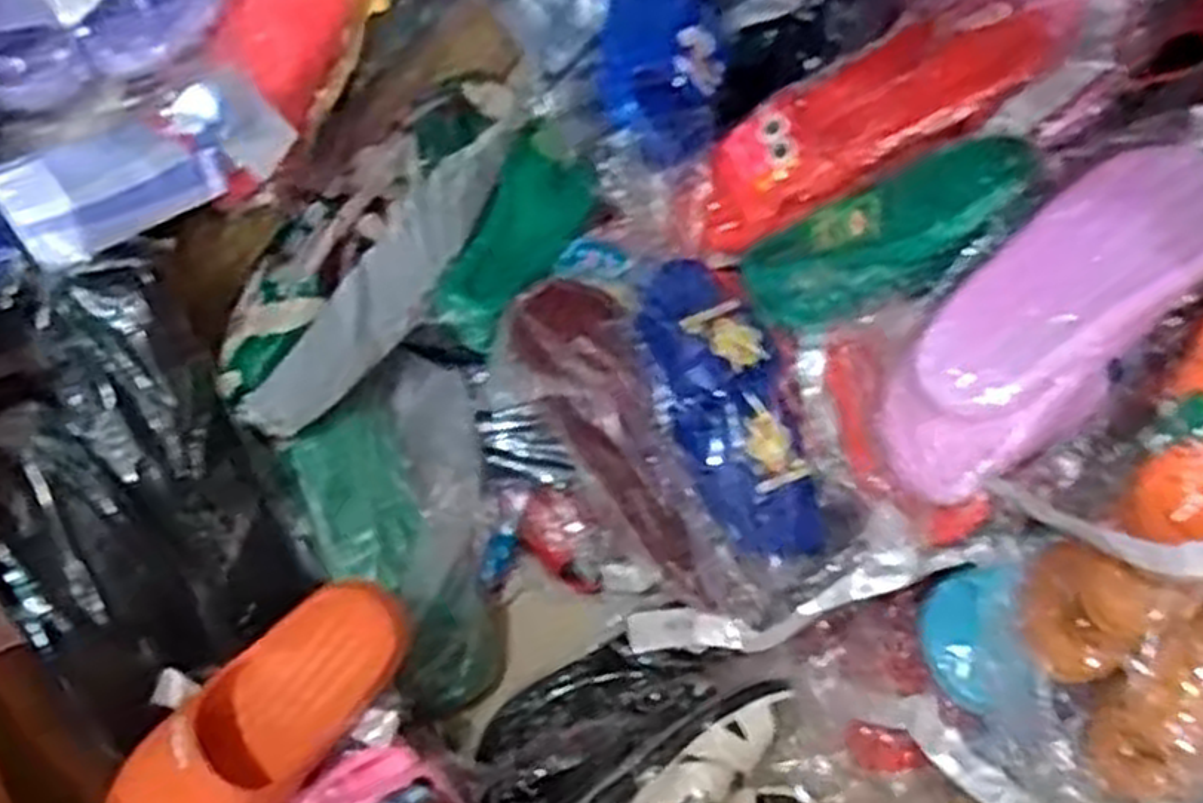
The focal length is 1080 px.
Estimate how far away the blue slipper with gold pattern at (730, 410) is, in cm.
76.4
